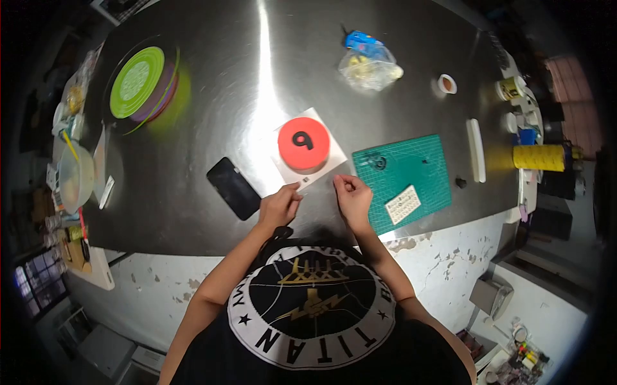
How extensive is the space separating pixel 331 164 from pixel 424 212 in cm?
31.0

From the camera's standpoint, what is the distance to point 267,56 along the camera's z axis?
1574 millimetres

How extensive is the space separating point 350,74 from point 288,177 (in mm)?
315

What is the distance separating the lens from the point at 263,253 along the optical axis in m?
0.387

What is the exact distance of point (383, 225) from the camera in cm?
48.7

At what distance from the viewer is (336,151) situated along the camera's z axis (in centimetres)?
45.4

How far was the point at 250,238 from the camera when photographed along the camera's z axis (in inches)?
15.25

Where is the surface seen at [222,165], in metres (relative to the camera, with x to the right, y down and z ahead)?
(-0.201, -0.076, 0.427)

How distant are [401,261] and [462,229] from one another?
0.761m

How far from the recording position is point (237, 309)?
203mm

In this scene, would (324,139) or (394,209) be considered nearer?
(324,139)

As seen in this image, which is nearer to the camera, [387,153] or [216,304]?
[216,304]

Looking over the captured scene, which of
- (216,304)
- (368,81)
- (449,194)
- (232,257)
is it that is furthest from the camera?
(449,194)

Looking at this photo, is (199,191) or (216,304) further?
(199,191)

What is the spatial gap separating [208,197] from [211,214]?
0.134ft

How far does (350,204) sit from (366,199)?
0.110ft

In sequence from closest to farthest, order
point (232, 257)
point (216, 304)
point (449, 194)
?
point (216, 304) < point (232, 257) < point (449, 194)

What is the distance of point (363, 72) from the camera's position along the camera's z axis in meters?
0.418

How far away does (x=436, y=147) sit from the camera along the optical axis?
48.1 cm

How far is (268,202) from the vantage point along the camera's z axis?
1.319 feet

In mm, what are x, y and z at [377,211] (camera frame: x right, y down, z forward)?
(175, 35, 479)

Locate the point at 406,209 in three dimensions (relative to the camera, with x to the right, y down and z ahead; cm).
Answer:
(26.3, 3.2, 48.5)

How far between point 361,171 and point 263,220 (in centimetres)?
25.7
